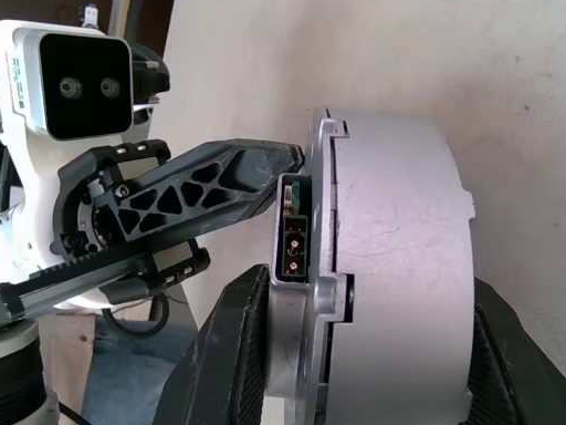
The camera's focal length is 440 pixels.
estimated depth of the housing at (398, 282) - 69 mm
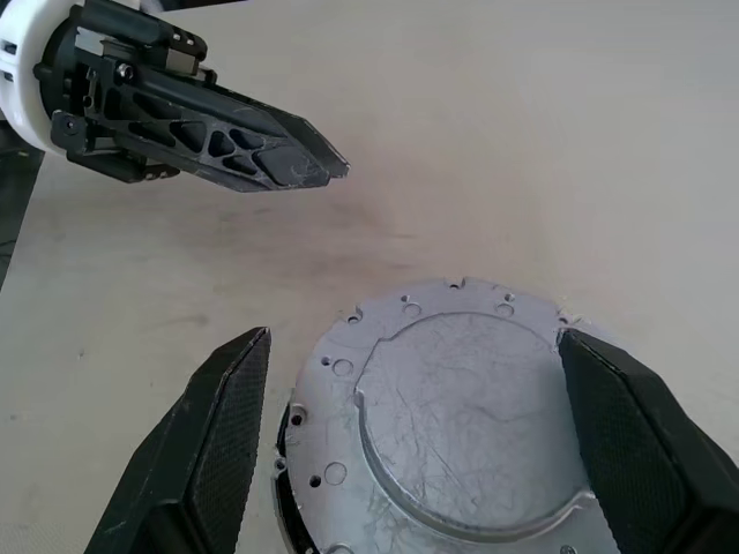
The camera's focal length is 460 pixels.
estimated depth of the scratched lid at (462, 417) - 91 mm
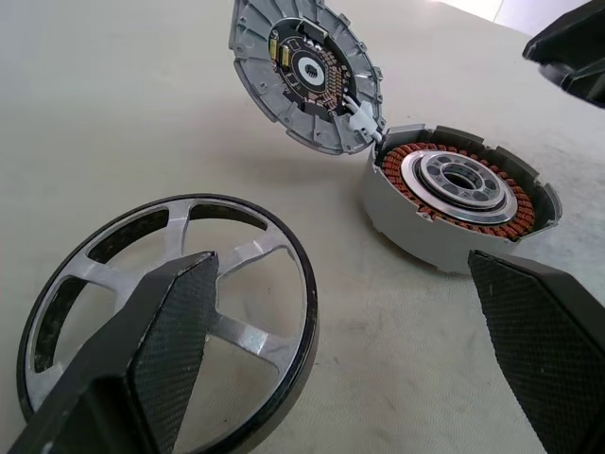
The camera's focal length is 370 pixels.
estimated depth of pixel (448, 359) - 141 mm
